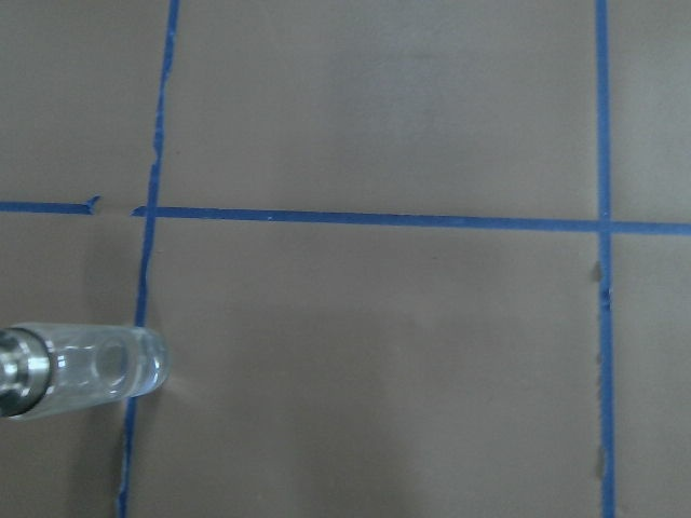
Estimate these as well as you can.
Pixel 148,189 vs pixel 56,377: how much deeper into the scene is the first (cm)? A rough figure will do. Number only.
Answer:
15
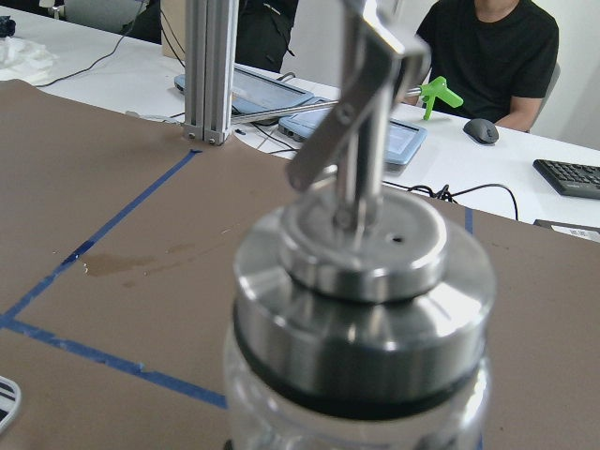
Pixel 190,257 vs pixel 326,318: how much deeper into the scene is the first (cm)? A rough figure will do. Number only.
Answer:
31
